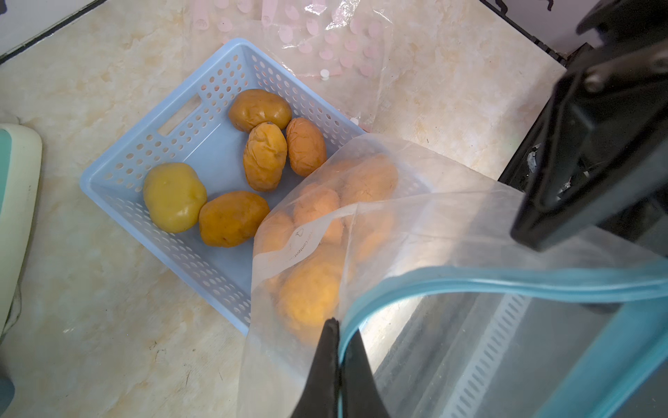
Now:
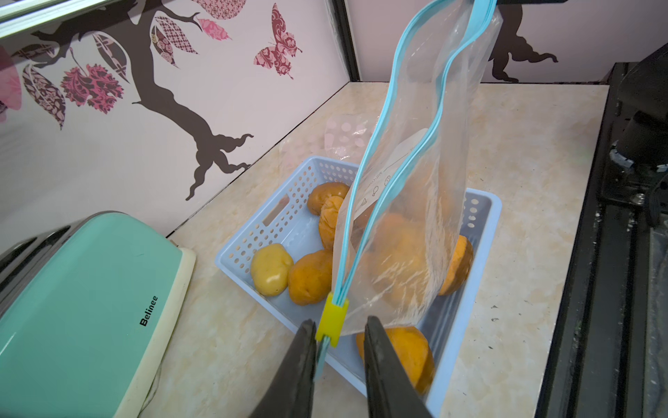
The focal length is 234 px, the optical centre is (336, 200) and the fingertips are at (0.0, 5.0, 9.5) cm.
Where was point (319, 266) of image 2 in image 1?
[240, 217]
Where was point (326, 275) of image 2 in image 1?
[249, 227]
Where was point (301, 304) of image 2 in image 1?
[215, 247]
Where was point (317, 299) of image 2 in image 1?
[234, 245]
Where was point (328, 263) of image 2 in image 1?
[252, 215]
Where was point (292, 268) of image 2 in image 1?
[205, 209]
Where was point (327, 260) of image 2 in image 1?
[251, 210]
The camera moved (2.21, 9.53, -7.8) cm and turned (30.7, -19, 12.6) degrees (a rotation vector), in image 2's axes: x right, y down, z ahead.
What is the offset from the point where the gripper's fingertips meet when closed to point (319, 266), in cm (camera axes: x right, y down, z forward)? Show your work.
In image 1: (240, 217)
Lens distortion: small
Without the rotation = (240, 217) rotated by (-30.7, 19, -12.6) degrees = (334, 372)
Shift in y = 372 - 266 = 106 px
Pixels from centre = 372 - 200 = 172 px
Depth = (focal length · move down - pixels from centre · move ahead) / shift = (234 · 9.53 - 172 · (-7.8)) / 106 = (2230.02 - (-1341.6)) / 106 = 3571.62 / 106 = 33.7 cm
Right of the camera ≈ -2.5 cm
Down from the camera ≈ 9.0 cm
Offset = (right, down, depth) - fingertips = (-2.5, 9.0, 33.7) - (0.0, 5.0, 9.5) = (-2.5, 4.0, 24.2) cm
Between the fingers? no
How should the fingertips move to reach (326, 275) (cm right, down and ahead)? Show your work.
In image 1: (249, 227)
Lens distortion: small
Without the rotation = (249, 227) rotated by (-30.7, 19, -12.6) degrees = (346, 385)
Shift in y = 385 - 275 = 110 px
Pixels from centre = 385 - 200 = 185 px
Depth = (focal length · move down - pixels from centre · move ahead) / shift = (234 · 9.53 - 185 · (-7.8)) / 110 = (2230.02 - (-1443)) / 110 = 3673.02 / 110 = 33.4 cm
Right of the camera ≈ -1.5 cm
Down from the camera ≈ 10.0 cm
Offset = (right, down, depth) - fingertips = (-1.5, 10.0, 33.4) - (0.0, 5.0, 9.5) = (-1.5, 5.0, 23.9) cm
Between the fingers? no
